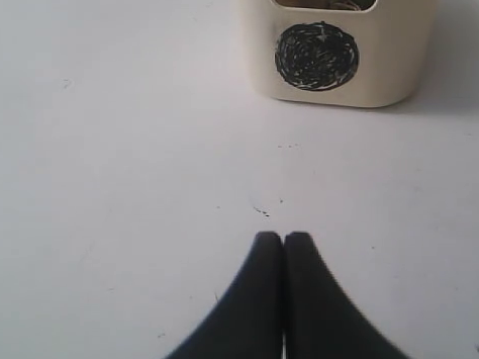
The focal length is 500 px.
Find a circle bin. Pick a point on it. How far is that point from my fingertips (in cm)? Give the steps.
Where the fingertips would meet: at (283, 268), depth ≈ 12.0 cm
Circle bin: at (357, 59), depth ≈ 38.5 cm
Ahead = object depth - fingertip depth = 38.5 - 12.0 = 26.5 cm
Right of the fingertips ≈ 6.1 cm
Down from the fingertips ≈ -9.1 cm
Distance = √(ahead² + right² + down²) = √(26.5² + 6.1² + (-9.1)²) = 28.7 cm
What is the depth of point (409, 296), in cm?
28.0
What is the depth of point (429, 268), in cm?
29.4
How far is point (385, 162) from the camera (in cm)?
36.9
